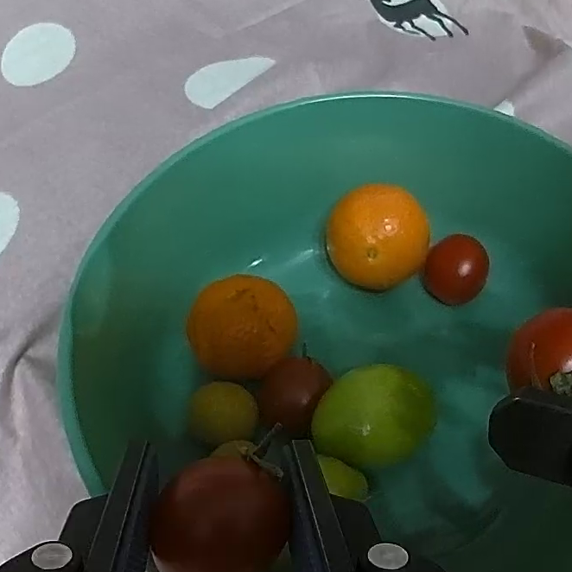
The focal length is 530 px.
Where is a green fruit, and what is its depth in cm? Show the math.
Pixel: (377, 412)
Opposite edges: (356, 467), (395, 366)
Span in pixels = √((395 - 356)² + (467 - 366)²) = 108 px
True span ≈ 3.7 cm
Distance from the camera = focal length · true span / span in pixels = 530 · 3.7 / 108 = 18.2 cm
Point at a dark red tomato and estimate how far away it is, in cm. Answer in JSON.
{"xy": [563, 349], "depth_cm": 8.9}
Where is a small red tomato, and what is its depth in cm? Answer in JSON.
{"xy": [458, 263], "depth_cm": 21.2}
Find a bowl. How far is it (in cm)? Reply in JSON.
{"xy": [247, 197], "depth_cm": 22.0}
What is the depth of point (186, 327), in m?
0.21
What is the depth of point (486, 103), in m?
0.31
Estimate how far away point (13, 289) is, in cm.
27.5
